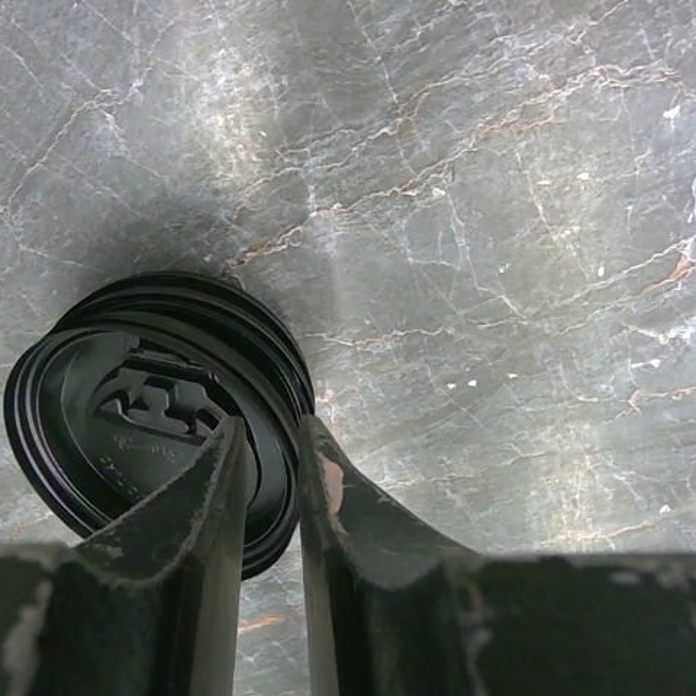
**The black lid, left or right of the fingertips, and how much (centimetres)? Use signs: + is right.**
-2.9

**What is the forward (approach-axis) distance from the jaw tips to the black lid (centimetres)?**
3.0

